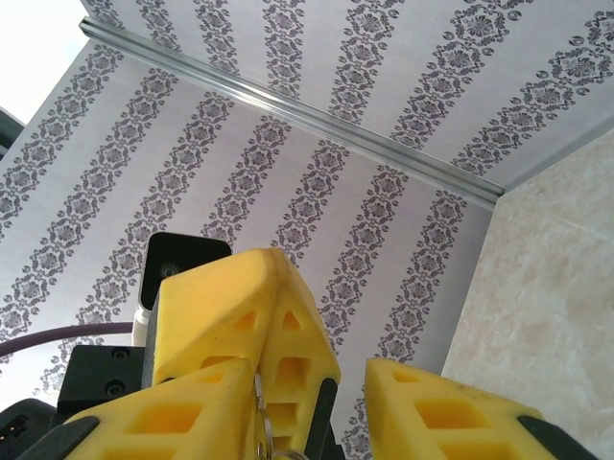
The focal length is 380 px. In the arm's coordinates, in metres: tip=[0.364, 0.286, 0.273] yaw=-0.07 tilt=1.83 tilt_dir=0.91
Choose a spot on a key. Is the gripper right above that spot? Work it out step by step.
Key: at (260, 424)
Spot straight below the gripper: (309, 376)
Offset right in the image ≈ -0.019 m
Offset up in the image ≈ 0.012 m, after correcting for the viewing angle (in raw pixels, the point is below the landing spot)
Image right, in the arm's axes = (cos(yaw), sin(yaw)) = (cos(-0.07), sin(-0.07)) = (0.998, -0.070)
Image up, in the arm's axes = (-sin(yaw), cos(yaw)) = (0.070, 0.998)
Move = offset right × image right + offset up × image up = -0.019 × (0.998, -0.070) + 0.012 × (0.070, 0.998) = (-0.018, 0.013) m
New position = tip + move = (0.364, 0.286) + (-0.018, 0.013) = (0.346, 0.299) m
Distance to move = √((-0.018)² + 0.013²) = 0.022 m
Lined up (within 0.02 m)? 0.022 ≥ 0.02, so no
